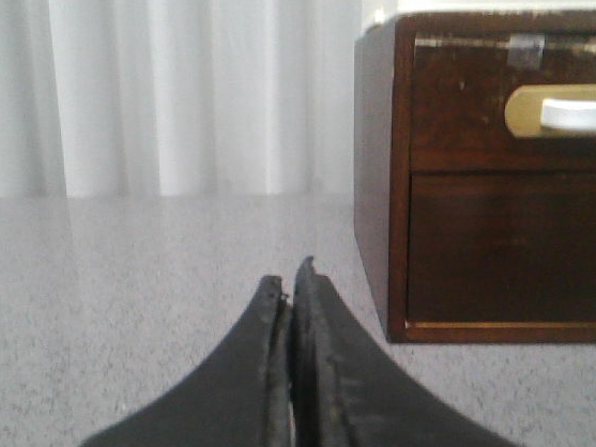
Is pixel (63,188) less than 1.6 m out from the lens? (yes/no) Yes.
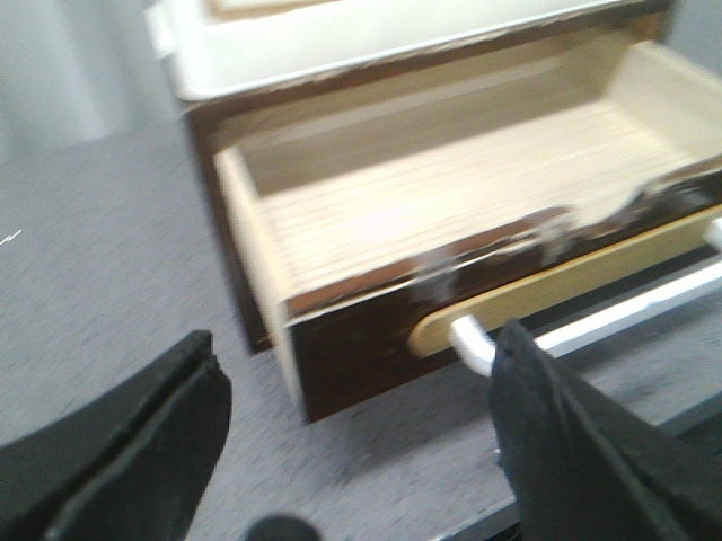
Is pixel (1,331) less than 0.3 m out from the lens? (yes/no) No.
